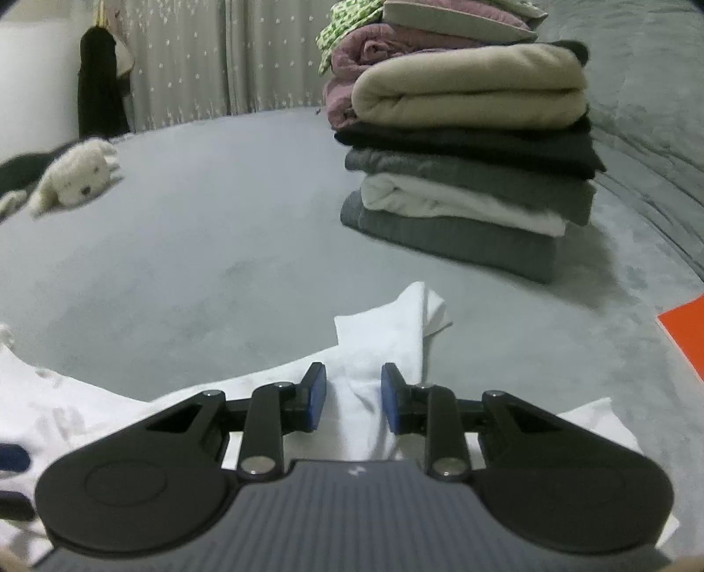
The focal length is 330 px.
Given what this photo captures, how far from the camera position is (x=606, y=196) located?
37.7 centimetres

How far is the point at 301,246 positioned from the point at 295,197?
0.399 feet

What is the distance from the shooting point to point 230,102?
193.1cm

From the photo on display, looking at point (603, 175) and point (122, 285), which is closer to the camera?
point (122, 285)

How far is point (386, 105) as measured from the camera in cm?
23.9

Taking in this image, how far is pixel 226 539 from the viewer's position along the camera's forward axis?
3.7 cm

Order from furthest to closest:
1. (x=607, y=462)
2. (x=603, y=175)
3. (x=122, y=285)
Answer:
(x=603, y=175)
(x=122, y=285)
(x=607, y=462)

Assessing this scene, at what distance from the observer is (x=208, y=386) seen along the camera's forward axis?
0.164 m

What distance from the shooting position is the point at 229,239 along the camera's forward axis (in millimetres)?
300

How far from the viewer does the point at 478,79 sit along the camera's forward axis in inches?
7.49

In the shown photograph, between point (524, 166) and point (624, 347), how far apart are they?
0.494 feet

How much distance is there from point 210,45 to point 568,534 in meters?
2.604

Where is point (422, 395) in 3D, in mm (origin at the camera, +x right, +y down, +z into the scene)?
(21, 32, 96)

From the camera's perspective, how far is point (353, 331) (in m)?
0.195

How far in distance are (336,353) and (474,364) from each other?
80mm

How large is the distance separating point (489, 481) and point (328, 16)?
2.476 metres

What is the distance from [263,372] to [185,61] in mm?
2551

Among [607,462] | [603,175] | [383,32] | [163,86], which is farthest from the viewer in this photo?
[163,86]

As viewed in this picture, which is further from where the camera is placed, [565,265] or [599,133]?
[599,133]

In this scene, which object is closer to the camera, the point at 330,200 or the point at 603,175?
the point at 330,200

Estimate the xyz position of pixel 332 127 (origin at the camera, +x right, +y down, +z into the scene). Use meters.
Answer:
(-0.055, -0.416, 0.756)

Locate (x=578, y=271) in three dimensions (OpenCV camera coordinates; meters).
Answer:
(0.206, -0.019, 0.252)

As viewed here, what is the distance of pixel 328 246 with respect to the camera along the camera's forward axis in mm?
284
